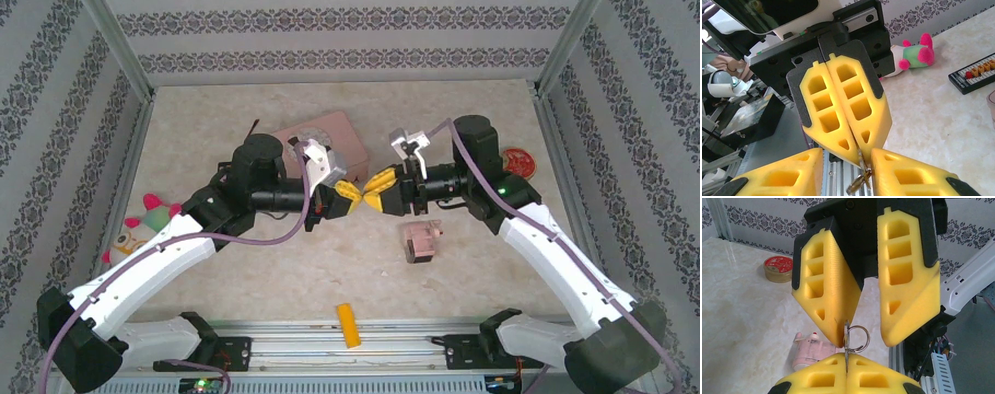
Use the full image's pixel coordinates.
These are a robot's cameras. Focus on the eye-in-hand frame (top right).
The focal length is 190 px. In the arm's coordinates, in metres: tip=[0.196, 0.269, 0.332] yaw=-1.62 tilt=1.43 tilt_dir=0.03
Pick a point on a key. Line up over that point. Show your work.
Key: at (861, 178)
Going straight down, the gripper lands at: (853, 160)
Offset right in the image ≈ 0.004 m
Offset up in the image ≈ -0.011 m
Image right, in the arm's axes = (cos(yaw), sin(yaw)) = (cos(-1.62), sin(-1.62)) = (-0.049, -0.999)
Image up, in the arm's axes = (-sin(yaw), cos(yaw)) = (0.999, -0.049)
Move = offset right * image right + offset up * image up = 0.004 * (-0.049, -0.999) + (-0.011) * (0.999, -0.049) = (-0.011, -0.003) m
Target = tip + move = (0.196, 0.269) + (-0.011, -0.003) = (0.185, 0.266) m
Distance to move = sqrt((-0.011)^2 + (-0.003)^2) = 0.011 m
Already lined up (within 0.02 m)? 0.011 < 0.02, so yes
